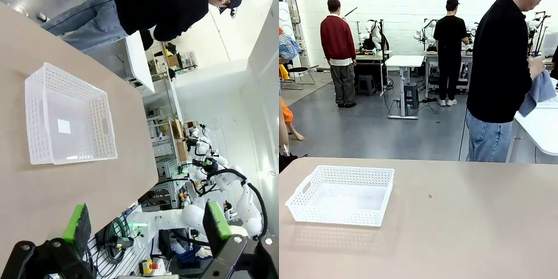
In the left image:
Nearer to camera: pixel (x=243, y=142), or the basket at (x=67, y=122)?
Answer:
the basket at (x=67, y=122)
how far behind pixel (x=261, y=257), depth-wise, is pixel (x=118, y=24), in feet?
Answer:
3.2 ft
Who is nearer to the camera, pixel (x=119, y=197) or pixel (x=253, y=43)?
Answer:
pixel (x=119, y=197)
Please give distance of pixel (x=234, y=70) from the basket at (x=67, y=122). Use feet.
Answer:
14.2 ft
How far does the camera sit from pixel (x=227, y=139), in feet?
Answer:
14.8 ft
how far away is pixel (x=234, y=70) from the camera in this shot
Use feet.
Answer:
13.1 ft
What is the Euclidean distance between pixel (x=118, y=24) and pixel (x=227, y=139), in feet?
Answer:
13.5 ft
